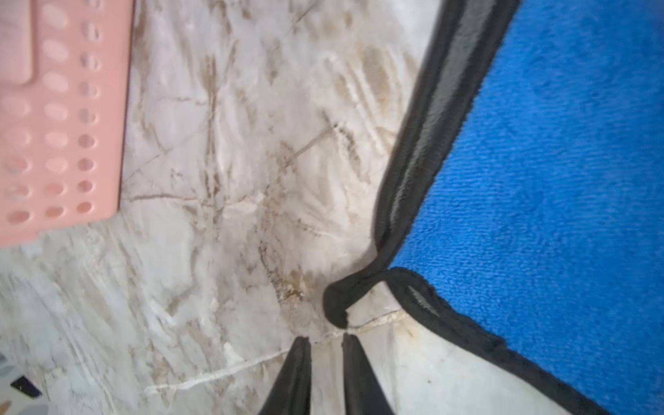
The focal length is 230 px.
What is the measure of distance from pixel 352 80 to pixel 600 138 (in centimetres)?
9.7

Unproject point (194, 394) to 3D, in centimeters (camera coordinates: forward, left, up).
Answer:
(18.8, 10.9, -13.7)

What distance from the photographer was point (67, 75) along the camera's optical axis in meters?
0.127

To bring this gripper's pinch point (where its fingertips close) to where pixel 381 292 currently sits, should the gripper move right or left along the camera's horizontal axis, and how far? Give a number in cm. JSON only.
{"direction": "right", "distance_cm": 2.8}

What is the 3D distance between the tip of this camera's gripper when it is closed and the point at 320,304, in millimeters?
41

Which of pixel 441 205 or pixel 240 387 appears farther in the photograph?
pixel 240 387

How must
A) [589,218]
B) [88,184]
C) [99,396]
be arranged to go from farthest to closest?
1. [99,396]
2. [88,184]
3. [589,218]

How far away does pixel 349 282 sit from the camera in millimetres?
125

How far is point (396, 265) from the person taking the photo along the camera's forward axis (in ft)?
0.377

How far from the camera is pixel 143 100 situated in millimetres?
155

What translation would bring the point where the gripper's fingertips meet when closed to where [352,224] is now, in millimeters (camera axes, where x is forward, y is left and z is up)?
(26, -13, 46)

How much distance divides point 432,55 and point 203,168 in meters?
0.137

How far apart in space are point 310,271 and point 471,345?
8.6 cm

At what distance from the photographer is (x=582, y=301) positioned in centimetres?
9.3

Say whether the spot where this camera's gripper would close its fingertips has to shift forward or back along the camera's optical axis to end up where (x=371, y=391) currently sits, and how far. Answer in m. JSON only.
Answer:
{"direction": "back", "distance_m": 0.031}

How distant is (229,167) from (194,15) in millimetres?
81

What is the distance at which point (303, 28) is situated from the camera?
0.113 meters

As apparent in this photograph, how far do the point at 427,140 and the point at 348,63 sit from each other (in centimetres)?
5.0

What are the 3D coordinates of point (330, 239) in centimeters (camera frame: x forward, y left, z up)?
(12.7, -0.1, -1.3)

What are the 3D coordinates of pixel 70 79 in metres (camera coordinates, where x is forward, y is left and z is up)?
(0.128, 0.142, 0.070)

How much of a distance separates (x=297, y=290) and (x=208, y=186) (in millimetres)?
83

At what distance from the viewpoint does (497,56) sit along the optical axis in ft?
0.296

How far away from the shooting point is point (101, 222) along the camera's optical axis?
0.192m

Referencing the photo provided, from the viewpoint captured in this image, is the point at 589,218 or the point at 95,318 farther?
the point at 95,318

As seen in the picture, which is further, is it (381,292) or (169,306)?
(169,306)

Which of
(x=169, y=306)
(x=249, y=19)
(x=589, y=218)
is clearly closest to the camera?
(x=589, y=218)

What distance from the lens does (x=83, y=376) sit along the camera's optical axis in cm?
24.7
